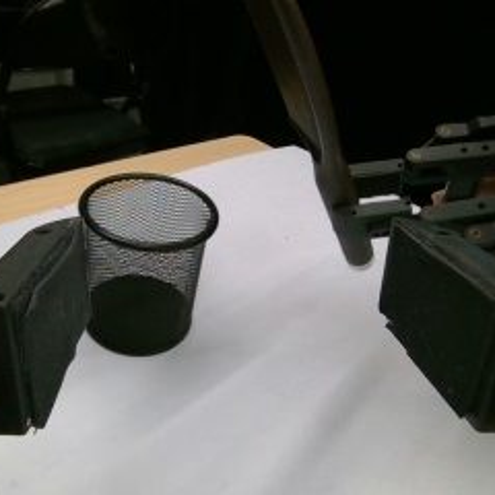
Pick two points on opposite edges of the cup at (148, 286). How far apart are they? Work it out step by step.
Real span ≈ 12.7 cm
Endpoints: (148, 174), (148, 353)
Span in pixels = 353 − 174 = 179 px
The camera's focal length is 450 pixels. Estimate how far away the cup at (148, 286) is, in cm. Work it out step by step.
Depth = focal length × real span ÷ span in pixels = 450 × 12.7 ÷ 179 = 31.9 cm
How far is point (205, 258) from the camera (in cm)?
42.0
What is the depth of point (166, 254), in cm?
26.4
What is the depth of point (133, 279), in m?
0.27
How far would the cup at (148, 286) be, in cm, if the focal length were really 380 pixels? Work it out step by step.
Depth = focal length × real span ÷ span in pixels = 380 × 12.7 ÷ 179 = 27.0 cm
